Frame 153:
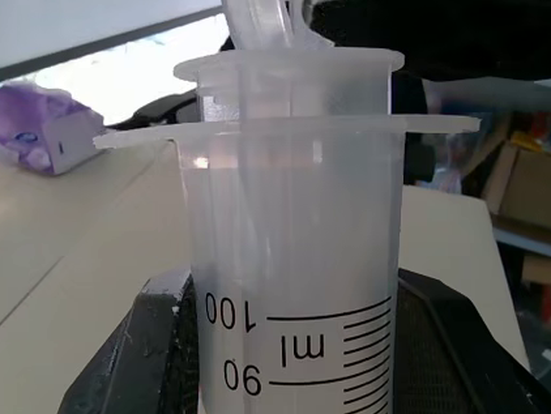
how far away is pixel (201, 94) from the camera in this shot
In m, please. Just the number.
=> 0.08
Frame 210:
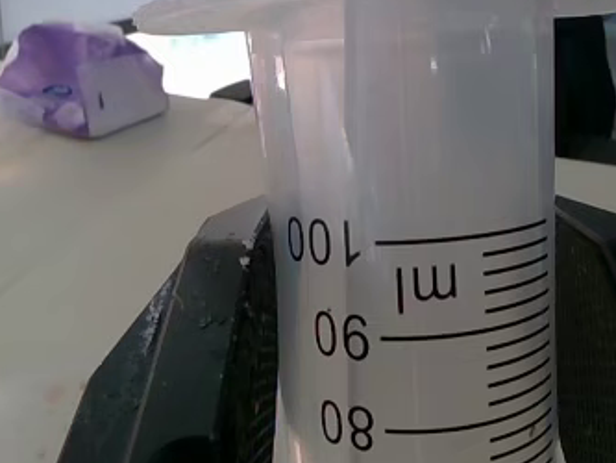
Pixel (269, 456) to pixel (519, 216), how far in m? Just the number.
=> 0.04
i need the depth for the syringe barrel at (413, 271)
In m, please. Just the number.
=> 0.08
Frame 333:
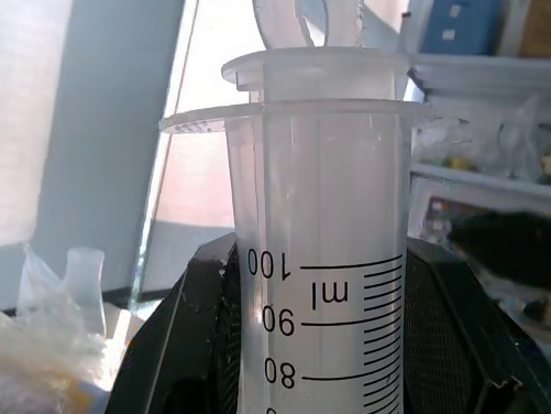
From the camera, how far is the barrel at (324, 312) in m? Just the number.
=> 0.08
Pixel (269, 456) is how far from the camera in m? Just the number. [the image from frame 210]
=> 0.08
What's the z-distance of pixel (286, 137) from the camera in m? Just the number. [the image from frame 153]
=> 0.07
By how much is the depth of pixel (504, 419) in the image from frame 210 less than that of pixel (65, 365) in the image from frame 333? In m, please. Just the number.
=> 0.33
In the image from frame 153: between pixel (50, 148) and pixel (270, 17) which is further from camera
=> pixel (50, 148)
